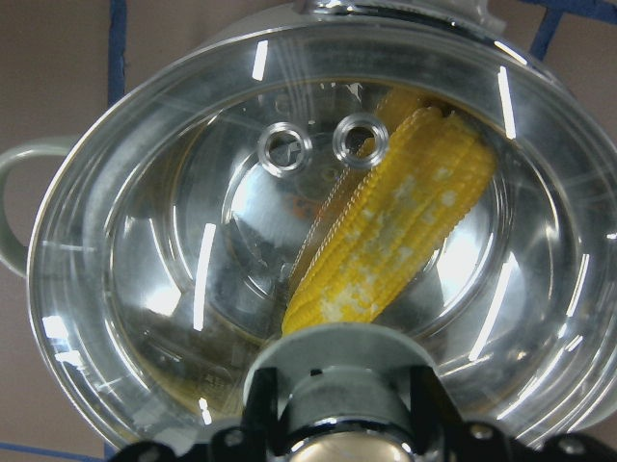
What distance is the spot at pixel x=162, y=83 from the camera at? 5.8 in
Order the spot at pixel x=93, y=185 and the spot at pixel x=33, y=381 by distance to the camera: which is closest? The spot at pixel x=93, y=185
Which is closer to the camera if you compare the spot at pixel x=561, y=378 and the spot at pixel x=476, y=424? The spot at pixel x=476, y=424
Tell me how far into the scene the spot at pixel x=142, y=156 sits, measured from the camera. 6.6 in
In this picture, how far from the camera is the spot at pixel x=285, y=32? 5.5 in
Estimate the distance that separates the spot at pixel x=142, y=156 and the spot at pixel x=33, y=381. 13.3 in
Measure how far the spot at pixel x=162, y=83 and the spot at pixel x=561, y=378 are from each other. 8.3 in
